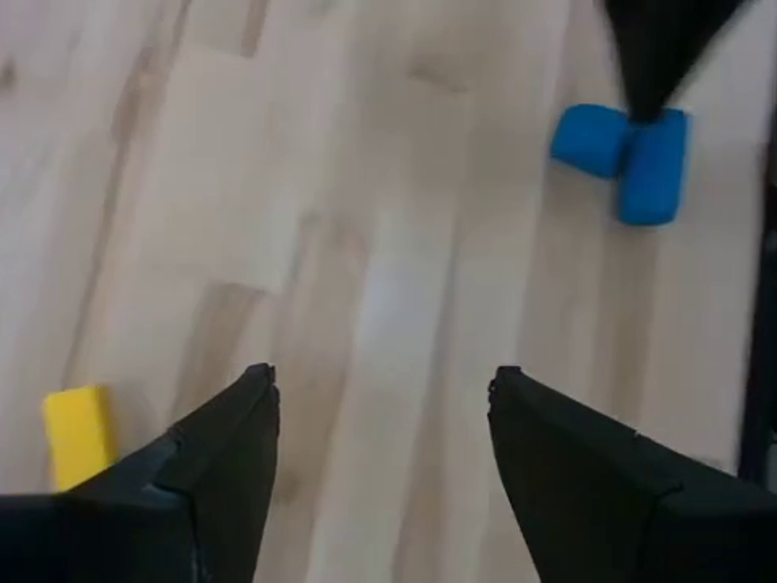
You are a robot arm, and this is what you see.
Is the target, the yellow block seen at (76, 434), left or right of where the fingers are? The answer is left.
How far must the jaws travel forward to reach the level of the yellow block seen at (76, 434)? I'd say 0.117m.
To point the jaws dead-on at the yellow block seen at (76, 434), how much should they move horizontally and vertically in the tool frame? It's 0.137m to the left and 0.093m down in the gripper's frame.
